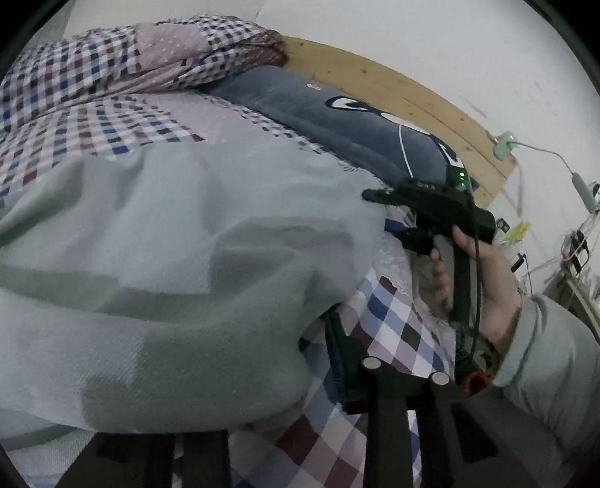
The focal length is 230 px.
Of the spot at pixel column 305, row 415 and the spot at pixel column 460, row 294, the one with the larger depth is the spot at pixel column 460, row 294.
The depth at the spot at pixel column 177, row 152 is 240 mm.
The distance between the lens and the spot at pixel column 464, row 298 is 202 mm.
